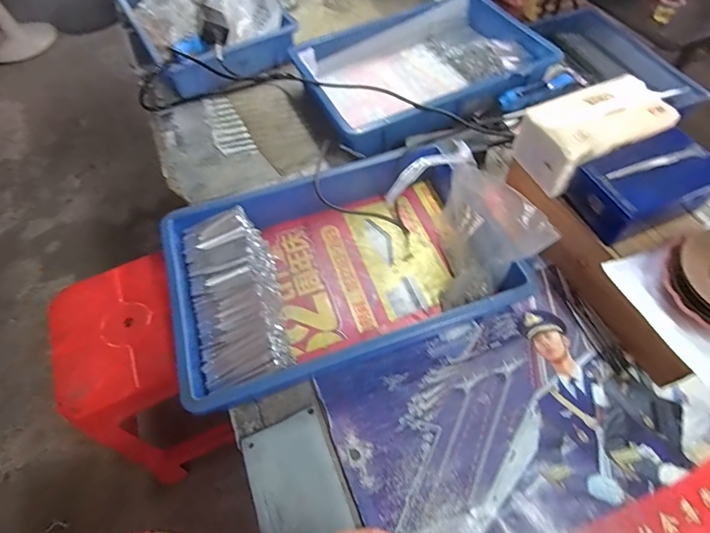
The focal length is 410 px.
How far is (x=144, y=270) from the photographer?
0.788m

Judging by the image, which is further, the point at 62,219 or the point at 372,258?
the point at 62,219

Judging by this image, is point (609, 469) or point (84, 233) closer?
point (609, 469)

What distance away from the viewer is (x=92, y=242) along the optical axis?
4.396 feet

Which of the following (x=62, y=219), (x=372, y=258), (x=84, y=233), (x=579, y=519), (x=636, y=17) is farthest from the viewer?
(x=62, y=219)

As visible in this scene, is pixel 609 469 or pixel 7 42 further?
pixel 7 42

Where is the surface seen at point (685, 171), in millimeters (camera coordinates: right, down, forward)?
(374, -107, 458)

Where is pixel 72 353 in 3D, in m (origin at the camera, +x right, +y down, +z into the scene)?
(-0.501, 0.154, 0.719)

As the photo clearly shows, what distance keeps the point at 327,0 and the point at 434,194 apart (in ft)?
2.192

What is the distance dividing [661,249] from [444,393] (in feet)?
0.993

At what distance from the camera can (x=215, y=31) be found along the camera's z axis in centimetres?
82.0

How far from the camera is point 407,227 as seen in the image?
0.625 meters

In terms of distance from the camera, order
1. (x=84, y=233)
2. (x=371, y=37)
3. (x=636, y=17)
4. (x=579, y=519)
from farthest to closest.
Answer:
(x=84, y=233) > (x=636, y=17) > (x=371, y=37) > (x=579, y=519)

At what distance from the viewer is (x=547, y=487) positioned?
445mm

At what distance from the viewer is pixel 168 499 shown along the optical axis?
1.001 metres

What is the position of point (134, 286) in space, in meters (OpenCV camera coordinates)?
(-0.422, 0.037, 0.775)

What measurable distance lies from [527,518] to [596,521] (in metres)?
0.074

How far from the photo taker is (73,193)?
1509mm

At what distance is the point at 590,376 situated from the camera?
503mm

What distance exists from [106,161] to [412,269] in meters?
1.481

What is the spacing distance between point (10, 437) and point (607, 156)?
1442 millimetres

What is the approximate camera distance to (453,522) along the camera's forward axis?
16.81 inches

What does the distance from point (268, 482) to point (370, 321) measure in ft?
0.735
